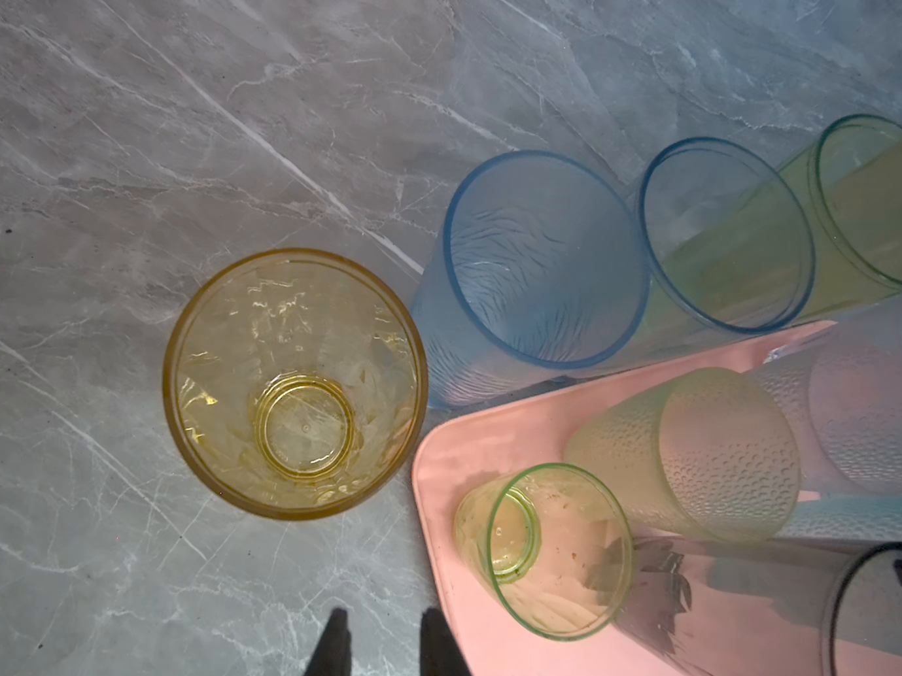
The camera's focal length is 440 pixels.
Looking down from my wrist, is the yellow tumbler located at (295, 384) off to my left? (Y/N)
Y
Would moving the gripper 0.3 metres in its pointing direction leave it still before the yellow tumbler located at (295, 384)? (Y/N)
N
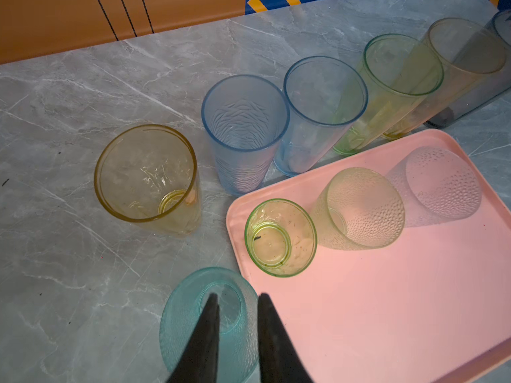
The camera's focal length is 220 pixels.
Looking down from my wrist, is the teal tumbler located at (179, 328) off to my left? (Y/N)
Y
Would moving the gripper 0.07 metres in its pointing direction leave it still before the teal tumbler located at (179, 328)? (Y/N)
N
